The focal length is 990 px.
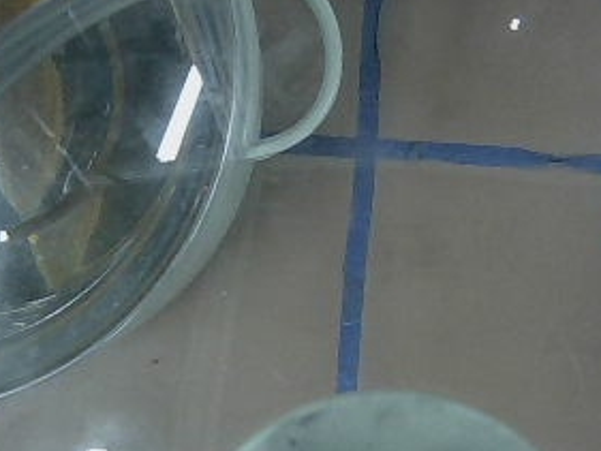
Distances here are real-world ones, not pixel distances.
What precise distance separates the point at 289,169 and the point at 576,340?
0.526 feet

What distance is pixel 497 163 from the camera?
47.0 centimetres

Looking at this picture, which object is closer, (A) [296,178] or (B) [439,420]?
(B) [439,420]

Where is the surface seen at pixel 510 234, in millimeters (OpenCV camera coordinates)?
(100, 4, 472)

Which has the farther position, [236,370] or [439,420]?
[236,370]

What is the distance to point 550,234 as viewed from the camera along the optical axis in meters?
0.472

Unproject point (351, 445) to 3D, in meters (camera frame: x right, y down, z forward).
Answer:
(0.008, 0.035, 0.158)

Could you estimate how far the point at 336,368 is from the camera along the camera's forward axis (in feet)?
1.558

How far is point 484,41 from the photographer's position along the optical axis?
1.527 feet

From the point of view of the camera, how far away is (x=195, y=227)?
0.353 meters

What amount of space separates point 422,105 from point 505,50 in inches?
1.83

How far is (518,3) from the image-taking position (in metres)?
0.464

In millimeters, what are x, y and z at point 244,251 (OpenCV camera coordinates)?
(-26, 12, 471)

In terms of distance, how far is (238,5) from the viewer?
1.093ft

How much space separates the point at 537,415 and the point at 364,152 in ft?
0.499

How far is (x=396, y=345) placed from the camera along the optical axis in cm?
47.5

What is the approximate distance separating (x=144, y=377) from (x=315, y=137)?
0.139 metres

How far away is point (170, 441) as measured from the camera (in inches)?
18.41

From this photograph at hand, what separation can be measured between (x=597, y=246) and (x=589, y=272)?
13mm

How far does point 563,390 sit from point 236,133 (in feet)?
0.737
